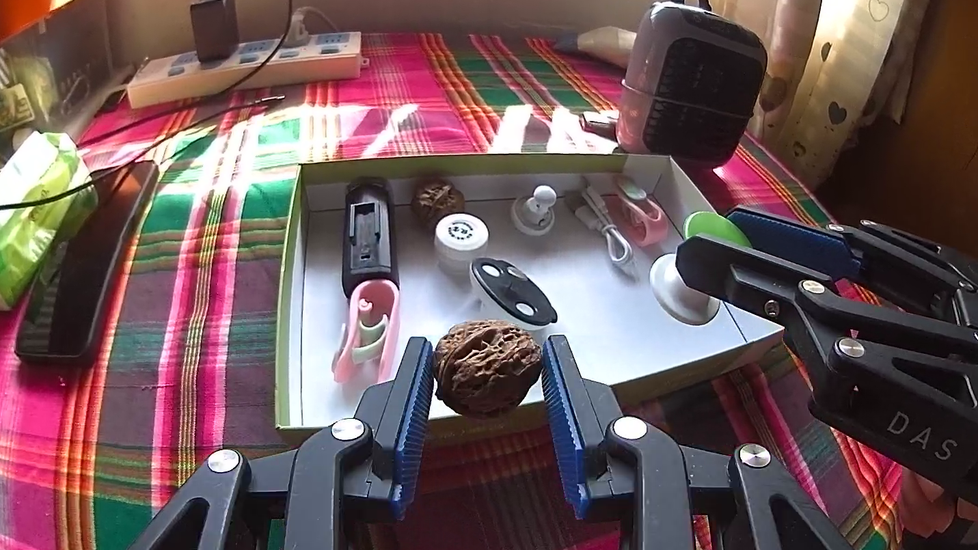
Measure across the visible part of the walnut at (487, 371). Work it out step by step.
Physical size: about 2.7 cm
Opposite edges: (487, 320), (487, 417)
Size in pixels = 417 - 320 = 97 px
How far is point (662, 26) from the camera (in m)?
0.252
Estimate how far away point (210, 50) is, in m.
0.316
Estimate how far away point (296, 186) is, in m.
0.198
